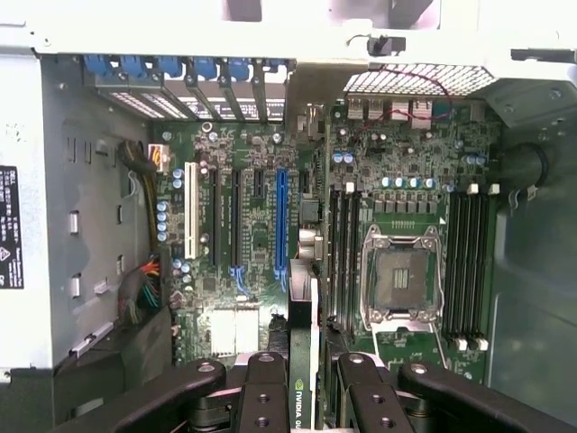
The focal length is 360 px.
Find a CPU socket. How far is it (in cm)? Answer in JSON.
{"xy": [401, 290], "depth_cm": 33.9}
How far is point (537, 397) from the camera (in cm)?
28.2
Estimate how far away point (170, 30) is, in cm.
17.1
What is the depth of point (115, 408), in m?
0.081
